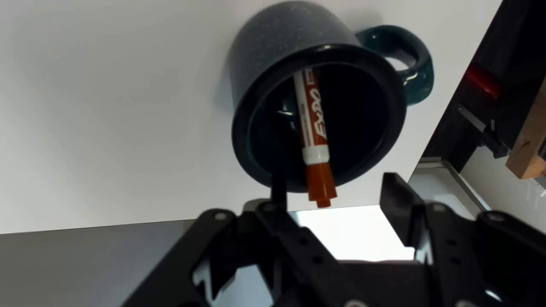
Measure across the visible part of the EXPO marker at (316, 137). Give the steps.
Real span ≈ 1.5 cm
Opposite edges: (302, 140), (327, 136)
Span in the image = sqrt((327 - 302)^2 + (140 - 136)^2) = 25 px
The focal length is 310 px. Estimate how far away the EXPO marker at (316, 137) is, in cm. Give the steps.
Distance = focal length * real span / span in the image = 310 * 1.5 / 25 = 18.6 cm
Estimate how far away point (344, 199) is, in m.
0.355
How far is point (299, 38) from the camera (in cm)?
15.2
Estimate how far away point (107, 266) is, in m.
0.949
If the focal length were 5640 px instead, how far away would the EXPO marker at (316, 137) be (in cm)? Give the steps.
Distance = focal length * real span / span in the image = 5640 * 1.5 / 25 = 338.4 cm
